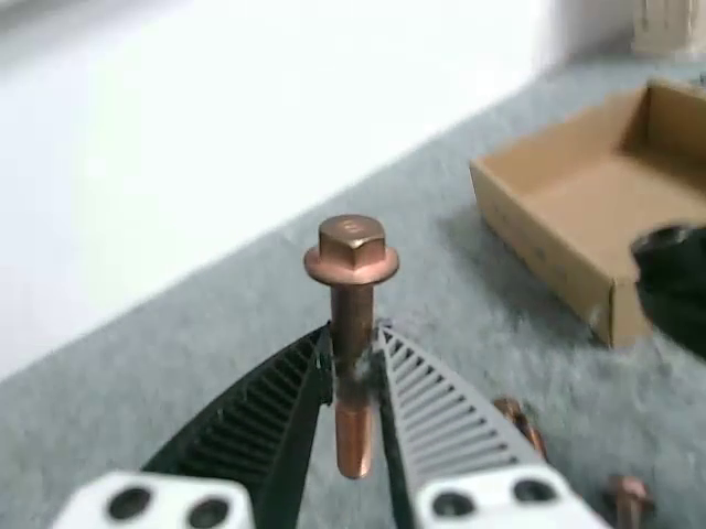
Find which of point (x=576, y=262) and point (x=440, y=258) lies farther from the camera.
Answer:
point (x=440, y=258)
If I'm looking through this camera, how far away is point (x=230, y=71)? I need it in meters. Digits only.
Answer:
0.404
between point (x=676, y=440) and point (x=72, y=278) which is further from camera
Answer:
point (x=72, y=278)
